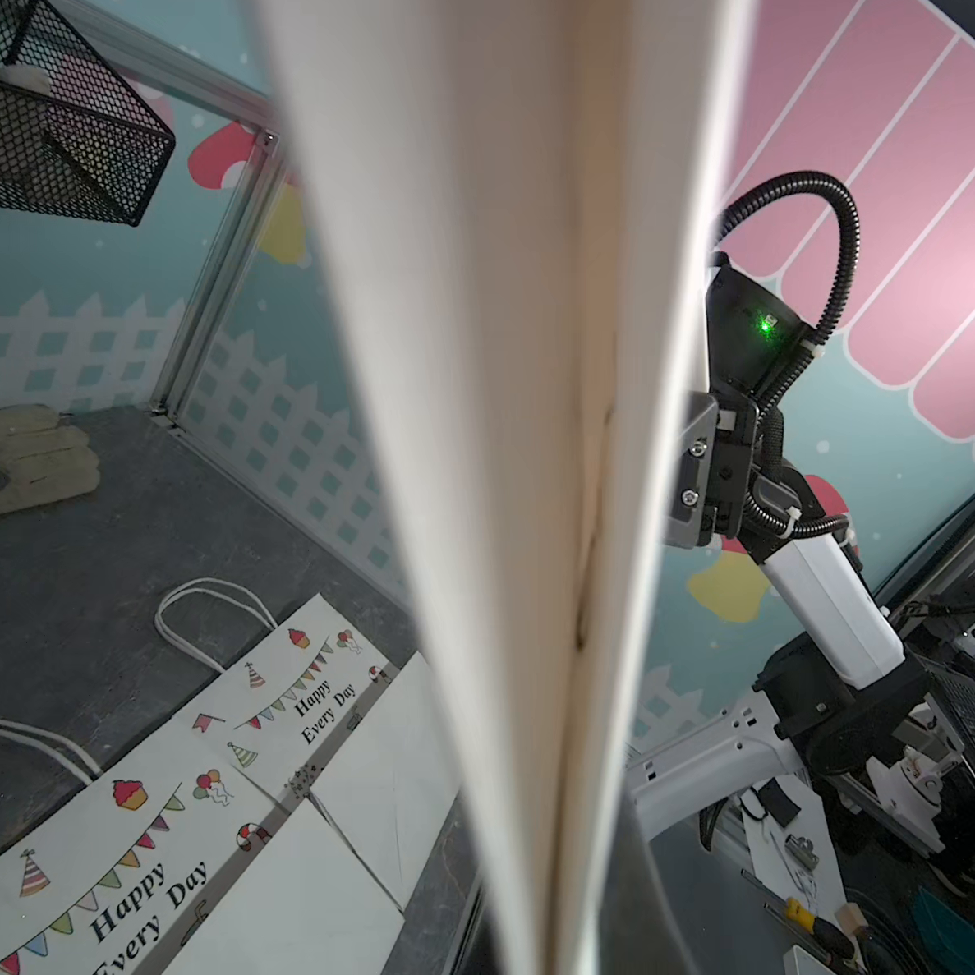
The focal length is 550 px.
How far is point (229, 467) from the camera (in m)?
0.881
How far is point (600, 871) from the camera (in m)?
0.068
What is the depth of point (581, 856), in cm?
7.0
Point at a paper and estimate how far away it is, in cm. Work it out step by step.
Location: (384, 788)
Edge pixels: (351, 734), (449, 812)
Size in the image = √((449 − 351)² + (812 − 734)²) = 125 px
Physical size ≈ 13.8 cm
Distance = focal length × physical size / size in the image = 550 × 13.8 / 125 = 60.7 cm
